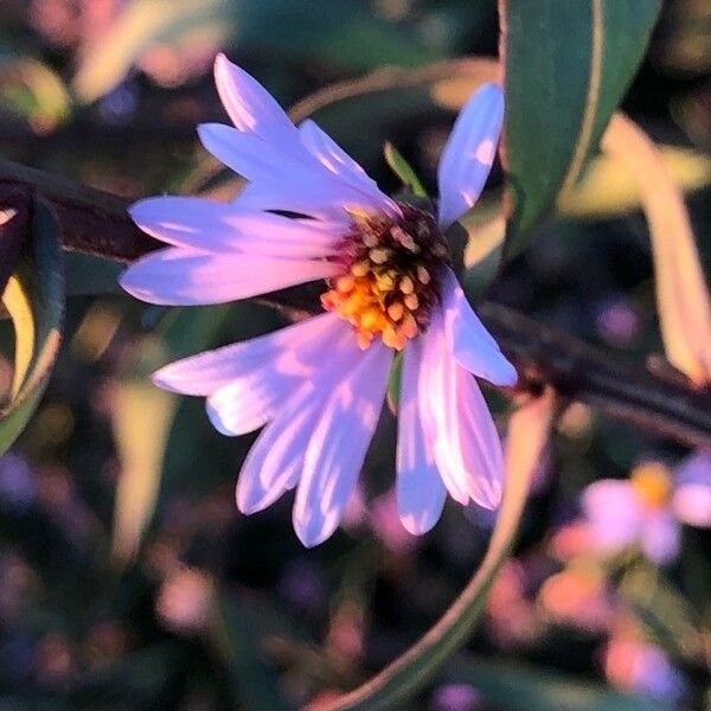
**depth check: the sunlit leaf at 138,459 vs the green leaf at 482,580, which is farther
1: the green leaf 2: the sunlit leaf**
2: the sunlit leaf

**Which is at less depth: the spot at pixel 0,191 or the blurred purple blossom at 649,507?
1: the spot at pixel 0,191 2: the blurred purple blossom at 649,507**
1: the spot at pixel 0,191

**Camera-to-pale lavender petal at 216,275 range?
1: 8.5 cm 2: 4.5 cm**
1: 8.5 cm

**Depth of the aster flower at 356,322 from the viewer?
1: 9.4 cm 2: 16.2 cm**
1: 9.4 cm

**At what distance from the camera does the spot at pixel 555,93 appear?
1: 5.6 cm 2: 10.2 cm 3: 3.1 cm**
2: 10.2 cm

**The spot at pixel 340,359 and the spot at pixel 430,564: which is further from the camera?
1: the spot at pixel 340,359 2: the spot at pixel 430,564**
2: the spot at pixel 430,564

